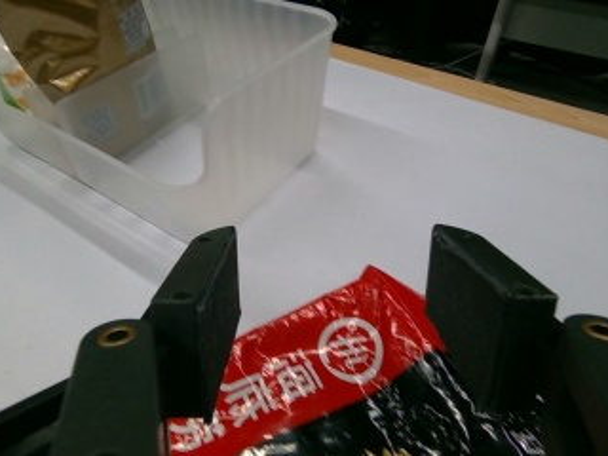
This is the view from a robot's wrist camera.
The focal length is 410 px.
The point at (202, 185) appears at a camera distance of 201 mm.
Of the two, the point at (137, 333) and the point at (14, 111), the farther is the point at (14, 111).
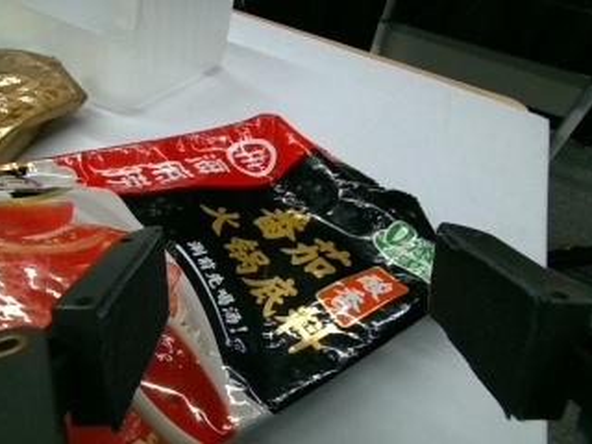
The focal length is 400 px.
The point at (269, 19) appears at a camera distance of 2057 mm.
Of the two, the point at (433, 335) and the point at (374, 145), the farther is the point at (374, 145).
